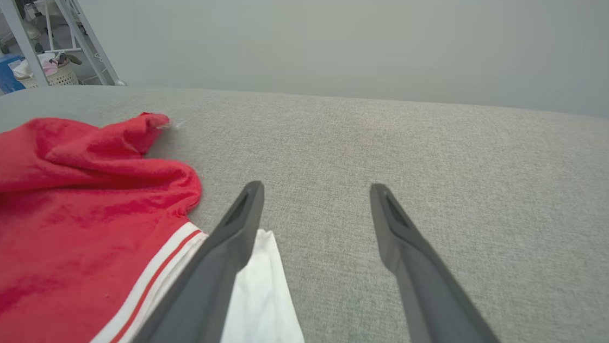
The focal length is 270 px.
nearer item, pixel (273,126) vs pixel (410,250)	pixel (410,250)
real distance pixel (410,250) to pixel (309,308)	102 mm
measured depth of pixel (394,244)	81 mm
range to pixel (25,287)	160 mm
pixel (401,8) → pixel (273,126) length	324 mm
